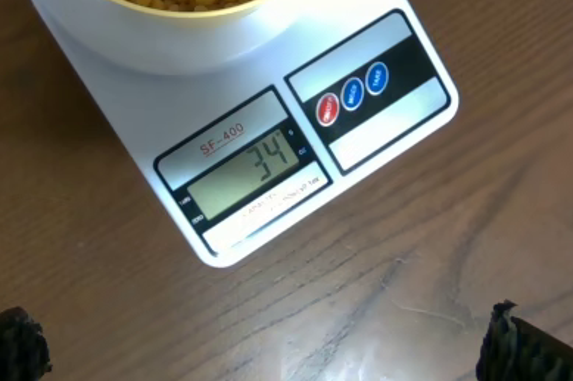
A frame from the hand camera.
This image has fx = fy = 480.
Prompt: In the real world, how wide is the display near [227, 184]? Use mm.
Response: 18 mm

Prompt: What length does the display near [227, 184] have? Use mm.
Response: 50 mm

